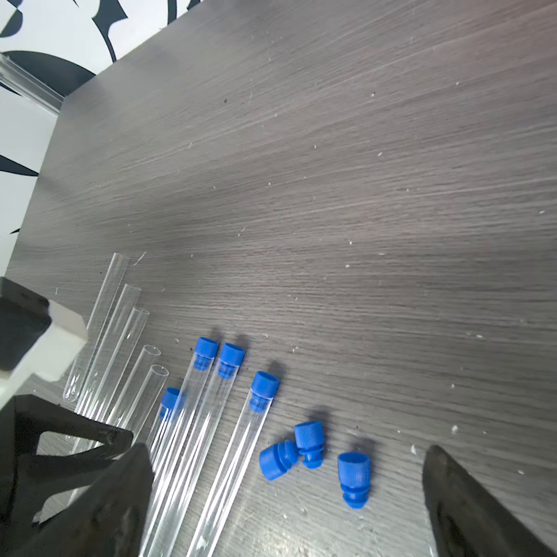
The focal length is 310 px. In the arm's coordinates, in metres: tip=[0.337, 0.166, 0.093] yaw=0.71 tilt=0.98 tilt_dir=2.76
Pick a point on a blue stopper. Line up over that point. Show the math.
Blue stopper: at (353, 465)
Where the gripper would land: (387, 440)
Offset right in the picture ≈ -0.013 m
Offset up in the picture ≈ -0.010 m
Picture right, in the arm's axes = (cos(yaw), sin(yaw)) = (cos(0.71), sin(0.71)) = (0.758, 0.652)
Picture up, in the arm's axes = (-sin(yaw), cos(yaw)) = (-0.652, 0.758)
Move = offset right × picture right + offset up × picture up = -0.013 × (0.758, 0.652) + (-0.010) × (-0.652, 0.758) = (-0.003, -0.016) m
Target = tip + move = (0.337, 0.166) + (-0.003, -0.016) = (0.334, 0.150) m
Length of the move = √((-0.003)² + (-0.016)²) = 0.016 m
Lined up to begin with (within 0.02 m)? 0.016 < 0.02, so yes
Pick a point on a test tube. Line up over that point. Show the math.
Test tube: at (263, 389)
Where the gripper would land: (387, 440)
Offset right in the picture ≈ -0.071 m
Offset up in the picture ≈ 0.024 m
Picture right, in the arm's axes = (cos(yaw), sin(yaw)) = (cos(0.71), sin(0.71)) = (0.758, 0.652)
Picture up, in the arm's axes = (-sin(yaw), cos(yaw)) = (-0.652, 0.758)
Move = offset right × picture right + offset up × picture up = -0.071 × (0.758, 0.652) + 0.024 × (-0.652, 0.758) = (-0.069, -0.028) m
Target = tip + move = (0.337, 0.166) + (-0.069, -0.028) = (0.268, 0.138) m
Length of the move = √((-0.069)² + (-0.028)²) = 0.074 m
Lined up to begin with (within 0.02 m)? 0.074 ≥ 0.02, so no
